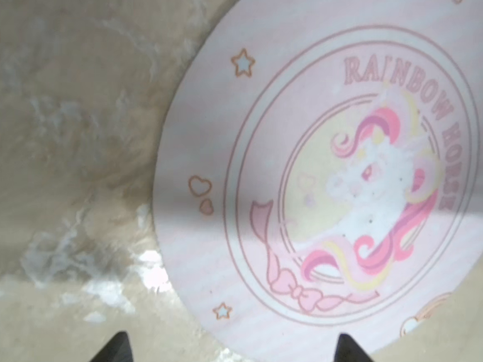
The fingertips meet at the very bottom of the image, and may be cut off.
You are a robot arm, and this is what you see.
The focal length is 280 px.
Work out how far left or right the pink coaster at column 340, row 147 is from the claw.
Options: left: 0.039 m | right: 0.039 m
right: 0.039 m
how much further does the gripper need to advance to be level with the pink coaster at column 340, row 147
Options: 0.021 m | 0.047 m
0.047 m
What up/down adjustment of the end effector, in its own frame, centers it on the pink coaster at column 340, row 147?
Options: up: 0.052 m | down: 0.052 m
up: 0.052 m
